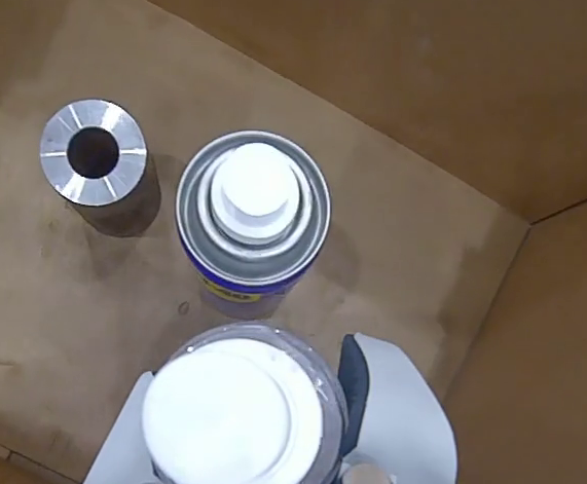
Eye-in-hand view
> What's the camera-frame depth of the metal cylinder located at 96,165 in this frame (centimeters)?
The camera sees the metal cylinder located at 96,165 at a depth of 19.9cm.
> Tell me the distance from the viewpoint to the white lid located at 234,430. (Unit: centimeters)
The depth of the white lid located at 234,430 is 7.4cm.
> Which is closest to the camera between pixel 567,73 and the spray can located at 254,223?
Between the spray can located at 254,223 and pixel 567,73, the nearer to the camera turns out to be the spray can located at 254,223.
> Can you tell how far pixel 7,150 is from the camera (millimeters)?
The distance between the lens and pixel 7,150 is 234mm.
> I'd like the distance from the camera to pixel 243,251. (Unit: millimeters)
The estimated depth of pixel 243,251 from the camera is 137mm.
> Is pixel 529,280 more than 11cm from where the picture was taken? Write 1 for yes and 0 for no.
1
